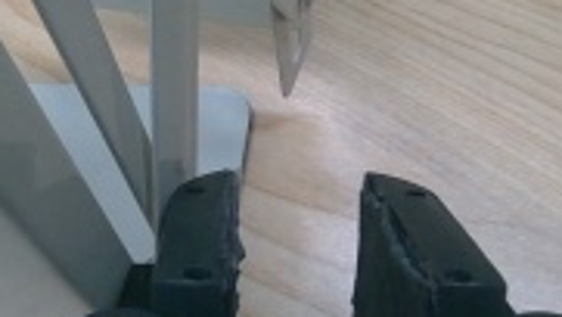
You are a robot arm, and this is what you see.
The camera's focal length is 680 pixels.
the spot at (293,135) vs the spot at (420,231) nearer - The spot at (420,231)
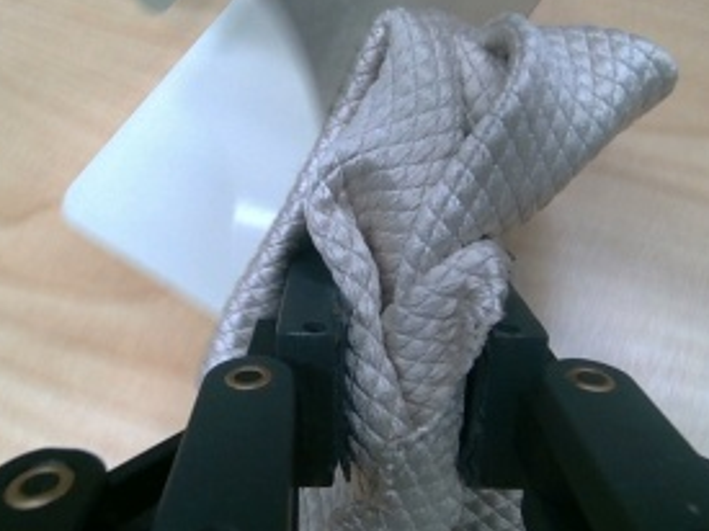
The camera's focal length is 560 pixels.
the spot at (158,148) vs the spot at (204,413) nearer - The spot at (204,413)
